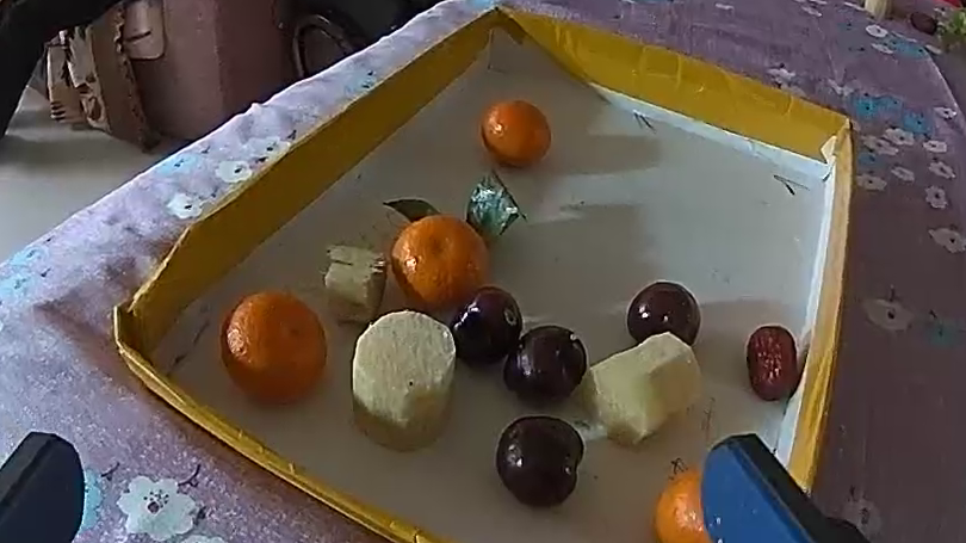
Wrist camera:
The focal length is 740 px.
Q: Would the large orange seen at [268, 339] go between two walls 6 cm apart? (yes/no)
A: yes
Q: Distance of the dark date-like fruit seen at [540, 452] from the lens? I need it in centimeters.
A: 21.3 cm
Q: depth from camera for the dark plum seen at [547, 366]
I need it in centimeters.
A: 24.1 cm
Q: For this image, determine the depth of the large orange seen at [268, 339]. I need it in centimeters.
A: 23.7 cm
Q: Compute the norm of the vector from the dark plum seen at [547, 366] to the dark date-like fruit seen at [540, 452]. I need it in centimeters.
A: 3.6 cm
